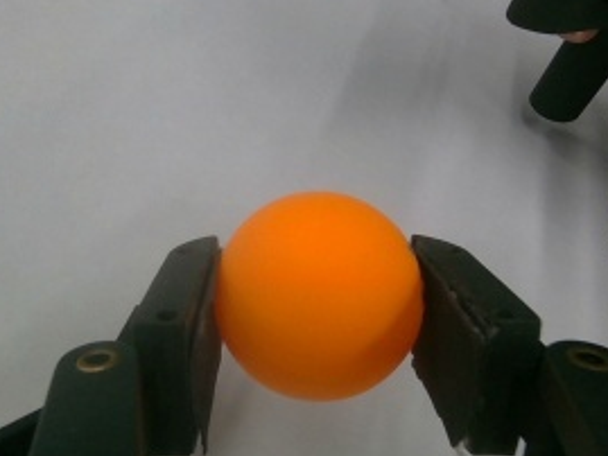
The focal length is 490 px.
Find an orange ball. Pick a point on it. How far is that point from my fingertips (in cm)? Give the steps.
Where the fingertips would meet: pixel (311, 274), depth ≈ 11.2 cm
Orange ball: pixel (317, 303), depth ≈ 7.1 cm
Forward = object depth - fingertip depth = 7.1 - 11.2 = -4.1 cm
Right of the fingertips ≈ -0.3 cm
Down from the fingertips ≈ 0.2 cm
Total distance = √(forward² + right² + down²) = √((-4.1)² + (-0.3)² + 0.2²) = 4.1 cm
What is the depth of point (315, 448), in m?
0.14
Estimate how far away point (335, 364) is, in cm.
7.2
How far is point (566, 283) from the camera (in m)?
0.19
